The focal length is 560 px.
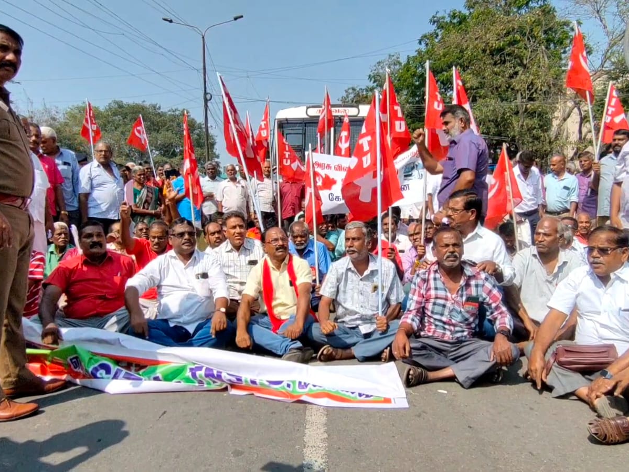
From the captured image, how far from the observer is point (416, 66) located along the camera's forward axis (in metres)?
28.0

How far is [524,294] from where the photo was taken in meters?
4.75

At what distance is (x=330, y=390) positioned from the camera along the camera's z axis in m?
3.62

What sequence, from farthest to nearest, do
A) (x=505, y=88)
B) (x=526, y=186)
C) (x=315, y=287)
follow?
1. (x=505, y=88)
2. (x=526, y=186)
3. (x=315, y=287)

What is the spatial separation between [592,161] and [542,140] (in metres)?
12.1

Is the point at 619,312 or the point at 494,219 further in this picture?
the point at 494,219

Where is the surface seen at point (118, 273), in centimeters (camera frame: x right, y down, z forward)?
(-163, 32, 474)

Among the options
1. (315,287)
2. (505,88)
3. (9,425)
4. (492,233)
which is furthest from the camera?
(505,88)

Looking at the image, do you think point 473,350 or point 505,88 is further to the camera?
point 505,88

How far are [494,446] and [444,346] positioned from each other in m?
1.17

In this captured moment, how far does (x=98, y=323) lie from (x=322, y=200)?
3344 mm

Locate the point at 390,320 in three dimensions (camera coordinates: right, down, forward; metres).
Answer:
(0.64, 0.70, 4.66)

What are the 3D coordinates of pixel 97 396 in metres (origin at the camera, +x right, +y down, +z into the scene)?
(-1.41, 1.05, 3.70)

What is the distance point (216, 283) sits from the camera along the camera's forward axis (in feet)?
15.7

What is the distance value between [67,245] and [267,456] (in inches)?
158

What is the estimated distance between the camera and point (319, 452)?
287 centimetres

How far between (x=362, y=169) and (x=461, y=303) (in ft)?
5.28

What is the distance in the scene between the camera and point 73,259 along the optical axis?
457cm

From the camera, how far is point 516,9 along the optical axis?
68.0 feet

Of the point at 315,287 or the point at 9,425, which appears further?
the point at 315,287

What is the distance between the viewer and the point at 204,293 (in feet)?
15.9

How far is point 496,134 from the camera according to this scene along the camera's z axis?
2010cm

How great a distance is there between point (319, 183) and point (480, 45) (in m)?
14.8
